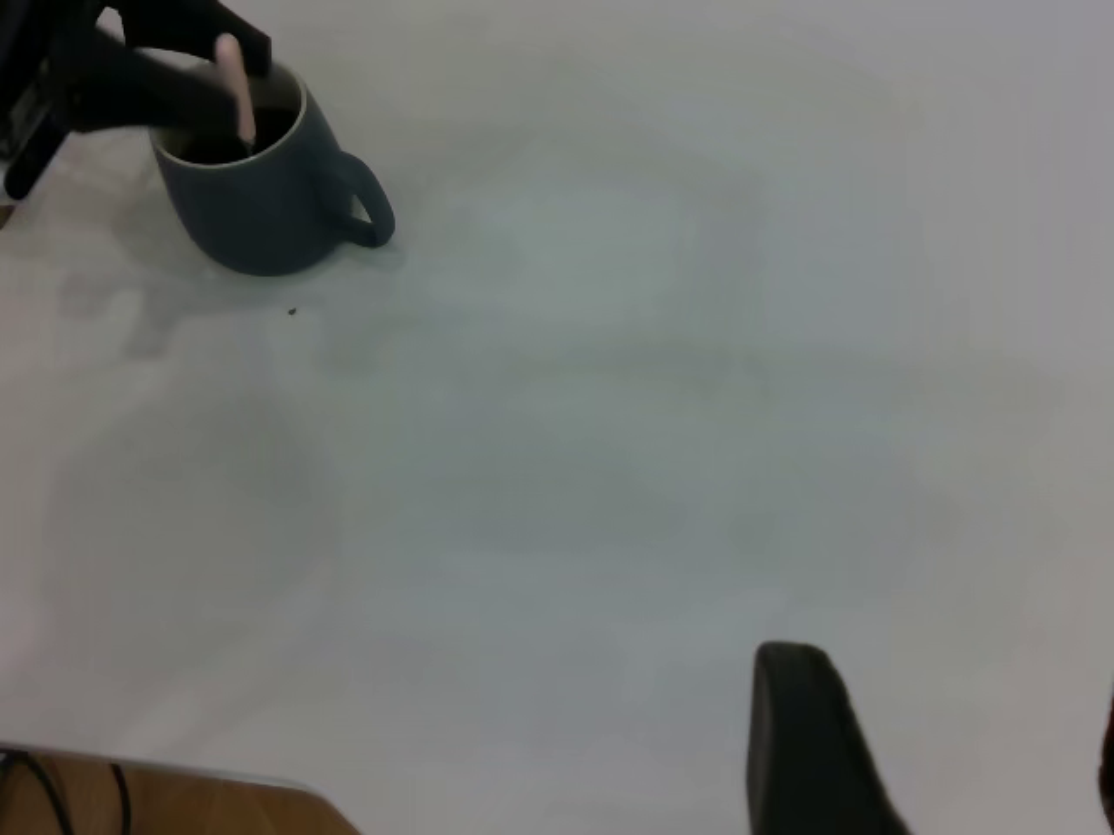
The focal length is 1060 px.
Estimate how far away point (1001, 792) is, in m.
0.402
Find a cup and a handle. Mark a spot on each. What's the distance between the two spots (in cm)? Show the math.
Cup: at (265, 213), depth ~ 48.1 cm
Handle: at (342, 174), depth ~ 48.4 cm
Offset in the image plane ~ 3.9 cm
Depth offset = 48.4 - 48.1 = 0.3 cm
Total distance = sqrt(offset in the image plane**2 + depth offset**2) = sqrt(3.9**2 + 0.3**2) = 3.9 cm
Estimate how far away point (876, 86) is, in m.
0.576
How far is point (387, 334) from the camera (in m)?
0.508
